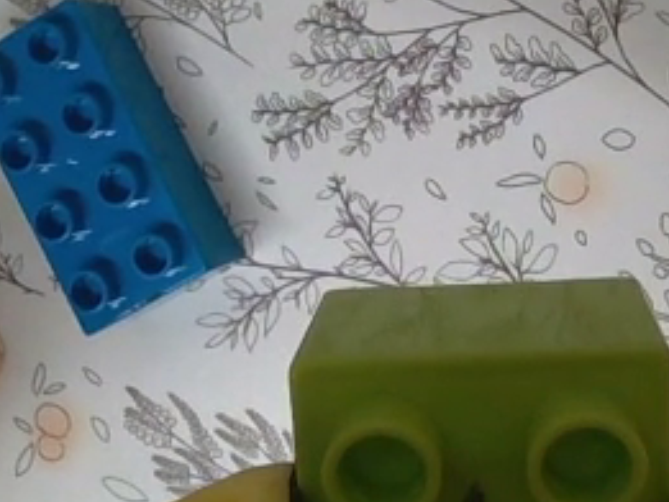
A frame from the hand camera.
how long is the thing, the blue brick located at 101,167
Give it in mm. Reply in plain English. Estimated 61 mm.
How far would I have to move to get from the green square brick located at 483,429 to the blue brick located at 101,167 in a straight line? Give it in mm. Reply in plain English. I'd say 141 mm.
At what distance from the camera does the blue brick located at 101,167 appear? Give it in mm. Reply in plain English. It's roughly 200 mm from the lens.
I'm wondering whether the blue brick located at 101,167 is less wide than 62 mm. yes
